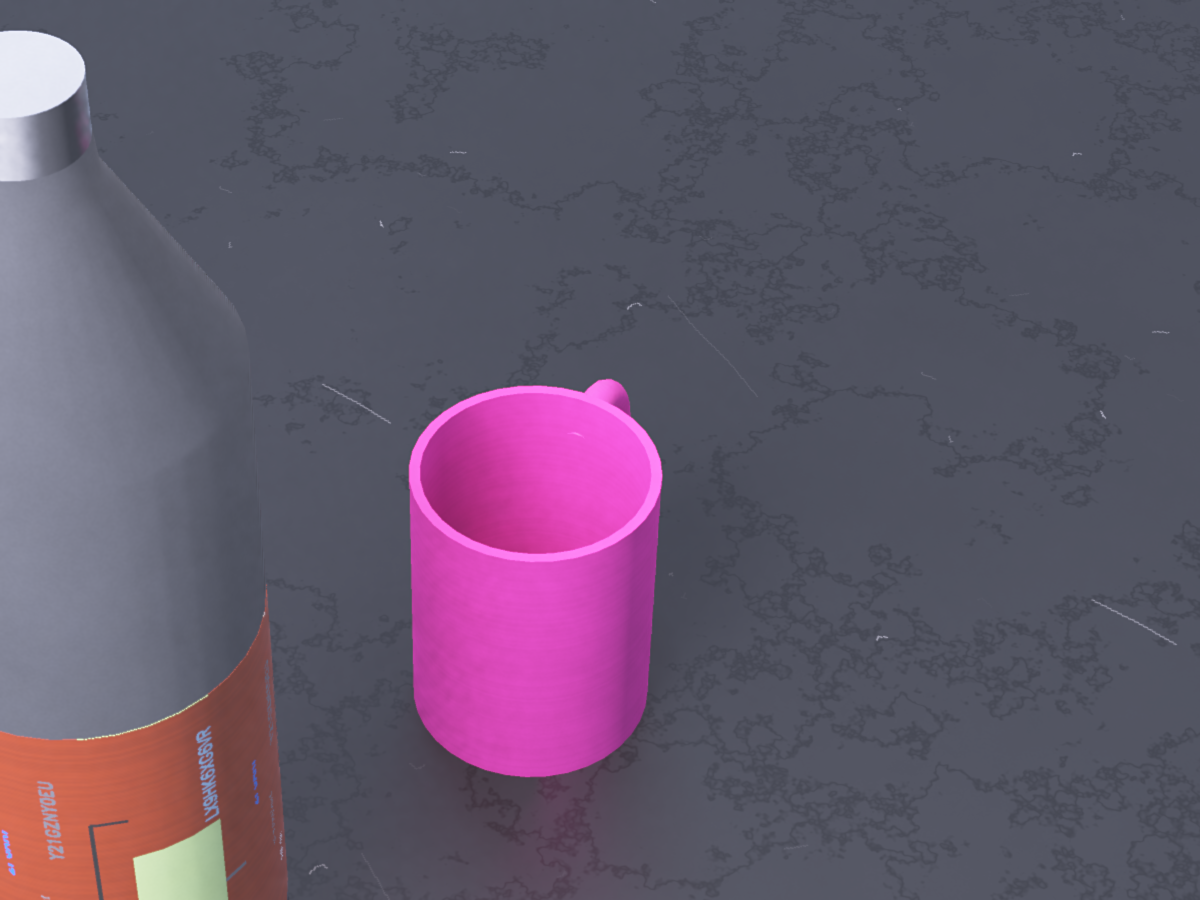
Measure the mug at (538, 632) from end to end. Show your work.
Real span: about 11.8 cm
Endpoints: (533, 386), (541, 775)
Span in the image = sqrt((541 - 533)^2 + (775 - 386)^2) = 389 px
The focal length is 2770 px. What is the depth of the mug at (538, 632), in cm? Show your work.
Distance from the camera = focal length * real span / span in the image = 2770 * 11.8 / 389 = 84.0 cm
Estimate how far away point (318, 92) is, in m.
1.080
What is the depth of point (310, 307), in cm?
98.7
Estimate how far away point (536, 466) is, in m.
0.841
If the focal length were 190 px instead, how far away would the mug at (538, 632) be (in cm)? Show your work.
Distance from the camera = focal length * real span / span in the image = 190 * 11.8 / 389 = 5.8 cm
